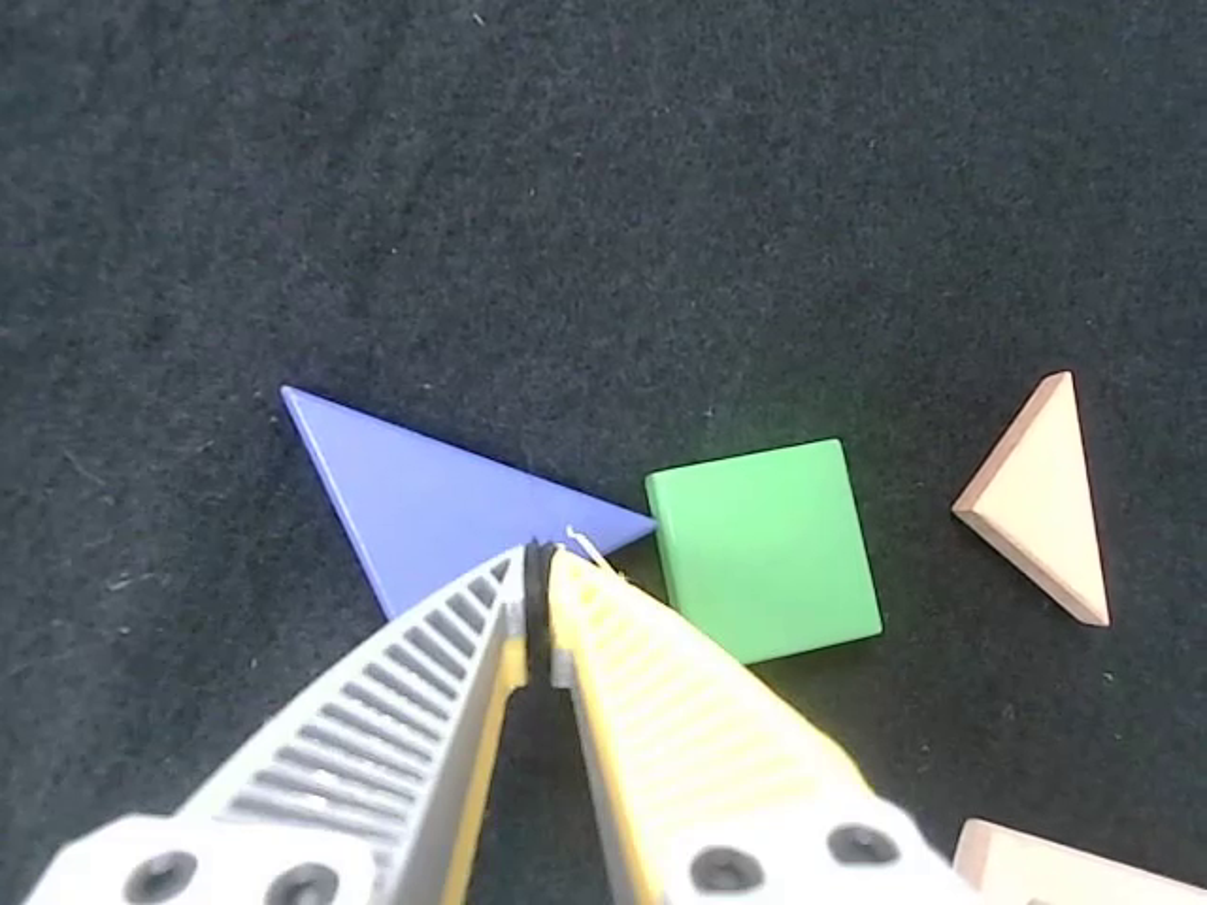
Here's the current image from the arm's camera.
the small tan triangle near (1047, 502) depth from viewpoint:
15.9 centimetres
grip width for the green square near (764, 549):
3.6 centimetres
distance from the green square near (764, 549) to the violet-blue triangle near (427, 502):
5.8 centimetres
